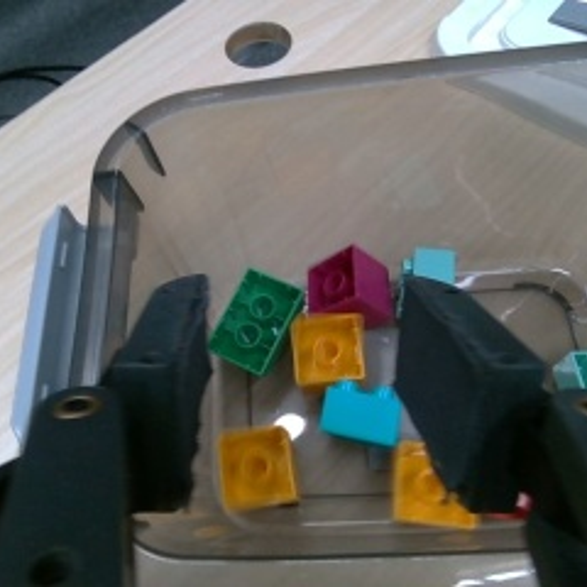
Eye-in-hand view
Of the two upright gridlines in a rule-of-thirds overlay, which one, right or left, is more distant from the bin located at (x=497, y=157)? Left
With the camera held level facing north, which way from centre lies the bin located at (x=497, y=157), east or west? East
